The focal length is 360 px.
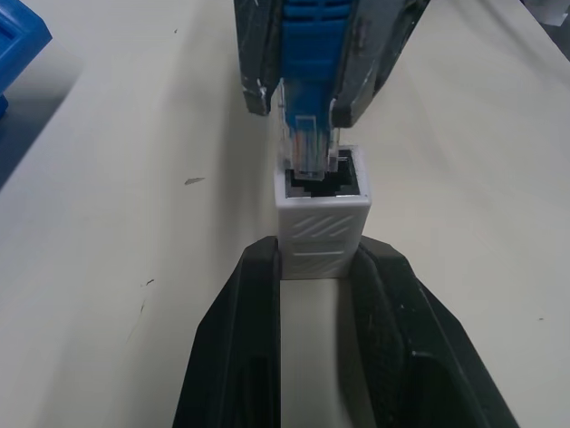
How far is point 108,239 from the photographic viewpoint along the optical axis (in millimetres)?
110

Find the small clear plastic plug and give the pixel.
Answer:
(308,145)

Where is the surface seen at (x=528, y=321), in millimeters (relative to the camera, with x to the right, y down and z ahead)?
(65, 29, 94)

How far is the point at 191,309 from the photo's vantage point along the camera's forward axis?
9.6 cm

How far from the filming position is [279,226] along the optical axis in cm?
8.1

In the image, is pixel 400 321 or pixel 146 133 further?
pixel 146 133

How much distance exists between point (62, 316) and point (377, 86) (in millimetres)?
98

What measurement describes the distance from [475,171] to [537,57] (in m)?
0.099

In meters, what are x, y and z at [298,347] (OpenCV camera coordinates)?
(0.003, 0.033, 0.088)

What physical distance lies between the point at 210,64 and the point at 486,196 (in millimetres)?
132

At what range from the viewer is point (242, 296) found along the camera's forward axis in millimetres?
69

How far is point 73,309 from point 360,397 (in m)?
0.079

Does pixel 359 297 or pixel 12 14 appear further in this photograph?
pixel 12 14

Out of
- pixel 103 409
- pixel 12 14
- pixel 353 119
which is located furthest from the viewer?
pixel 12 14

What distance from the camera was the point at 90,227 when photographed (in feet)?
0.371

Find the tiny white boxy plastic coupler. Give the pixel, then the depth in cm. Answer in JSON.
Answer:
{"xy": [322, 225], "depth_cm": 8.0}

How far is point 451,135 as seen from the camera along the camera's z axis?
0.449 feet

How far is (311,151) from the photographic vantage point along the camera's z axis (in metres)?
0.072

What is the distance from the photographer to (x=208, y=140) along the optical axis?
0.138 m
